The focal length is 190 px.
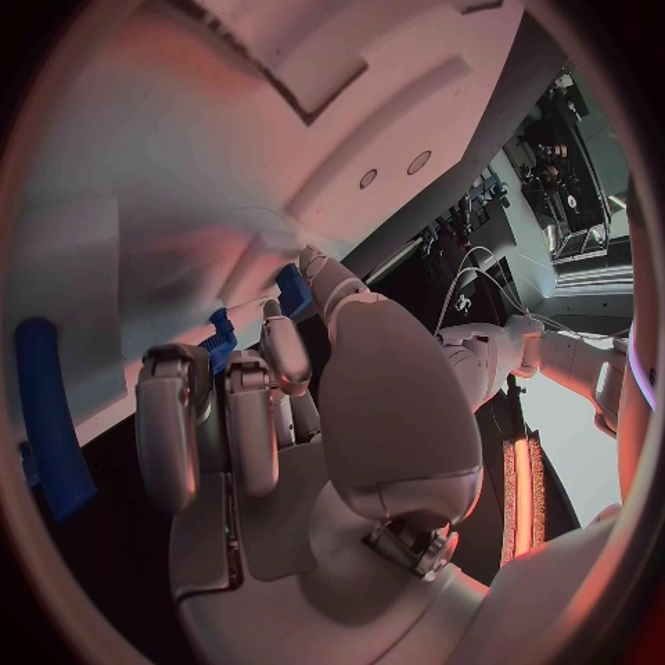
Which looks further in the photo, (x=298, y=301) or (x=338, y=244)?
(x=338, y=244)

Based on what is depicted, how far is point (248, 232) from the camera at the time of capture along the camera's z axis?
3.16 inches

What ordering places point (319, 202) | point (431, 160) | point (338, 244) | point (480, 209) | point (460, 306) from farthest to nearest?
1. point (460, 306)
2. point (480, 209)
3. point (338, 244)
4. point (431, 160)
5. point (319, 202)

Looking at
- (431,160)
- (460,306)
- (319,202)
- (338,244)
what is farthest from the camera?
(460,306)

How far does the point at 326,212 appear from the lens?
99 millimetres

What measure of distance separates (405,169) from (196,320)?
0.544 ft

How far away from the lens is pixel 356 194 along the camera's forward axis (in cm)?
10.1

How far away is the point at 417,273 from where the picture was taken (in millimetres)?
2369

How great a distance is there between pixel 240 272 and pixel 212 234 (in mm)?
34

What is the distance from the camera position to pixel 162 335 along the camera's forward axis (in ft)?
0.296

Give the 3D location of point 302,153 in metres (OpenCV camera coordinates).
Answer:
(-0.010, -0.056, 0.060)

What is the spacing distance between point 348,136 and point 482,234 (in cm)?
151.9

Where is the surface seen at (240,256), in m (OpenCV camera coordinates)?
(-0.047, -0.033, 0.092)

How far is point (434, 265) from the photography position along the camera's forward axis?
2.058m

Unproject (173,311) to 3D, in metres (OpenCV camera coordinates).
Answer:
(-0.084, -0.009, 0.082)

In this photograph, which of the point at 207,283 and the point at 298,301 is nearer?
the point at 207,283

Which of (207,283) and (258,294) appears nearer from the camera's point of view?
(207,283)

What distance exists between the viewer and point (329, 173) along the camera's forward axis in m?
0.074

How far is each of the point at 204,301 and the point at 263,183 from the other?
7.1 cm

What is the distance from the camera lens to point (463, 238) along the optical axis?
57.8cm

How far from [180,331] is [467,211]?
0.823 m

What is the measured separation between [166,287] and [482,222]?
163.3 centimetres

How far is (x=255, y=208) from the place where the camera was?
70mm
